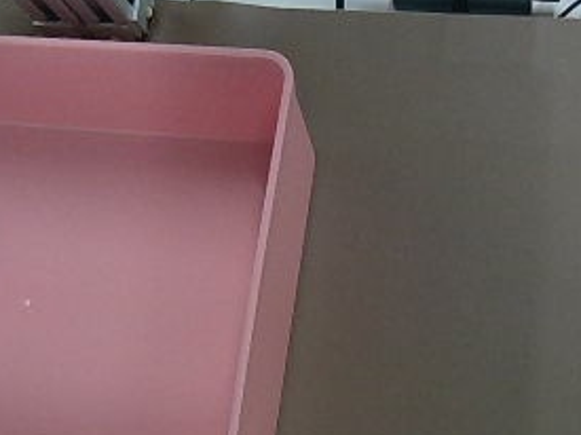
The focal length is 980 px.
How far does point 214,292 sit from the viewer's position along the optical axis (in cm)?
55.1

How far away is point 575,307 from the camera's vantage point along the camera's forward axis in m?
0.505

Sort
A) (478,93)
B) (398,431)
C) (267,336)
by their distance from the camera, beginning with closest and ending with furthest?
(267,336), (398,431), (478,93)

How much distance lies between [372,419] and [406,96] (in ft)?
0.606

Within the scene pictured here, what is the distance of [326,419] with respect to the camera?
518mm

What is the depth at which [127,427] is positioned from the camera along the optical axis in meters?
0.540

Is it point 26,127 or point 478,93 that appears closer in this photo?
point 478,93

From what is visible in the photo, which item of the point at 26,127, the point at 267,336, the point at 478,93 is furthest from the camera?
the point at 26,127

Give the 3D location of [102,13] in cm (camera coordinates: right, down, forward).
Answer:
(-10.8, -11.7, 58.4)

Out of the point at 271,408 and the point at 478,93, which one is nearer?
the point at 271,408

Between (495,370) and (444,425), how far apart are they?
39mm

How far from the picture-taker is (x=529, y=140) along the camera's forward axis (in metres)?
0.536

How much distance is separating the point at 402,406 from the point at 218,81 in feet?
0.637

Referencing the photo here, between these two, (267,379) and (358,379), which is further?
(358,379)

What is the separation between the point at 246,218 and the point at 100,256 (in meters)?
0.087

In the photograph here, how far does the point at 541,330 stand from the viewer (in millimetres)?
506

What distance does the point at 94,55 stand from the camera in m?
0.502

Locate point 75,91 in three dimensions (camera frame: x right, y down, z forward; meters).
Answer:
(-0.116, -0.068, 0.550)

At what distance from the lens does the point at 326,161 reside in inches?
22.04

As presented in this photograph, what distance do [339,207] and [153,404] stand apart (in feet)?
0.488

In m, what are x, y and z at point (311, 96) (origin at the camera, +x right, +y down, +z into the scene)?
(0.013, -0.071, 0.574)

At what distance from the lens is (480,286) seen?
52.0 centimetres

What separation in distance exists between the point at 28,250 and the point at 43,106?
0.273 ft
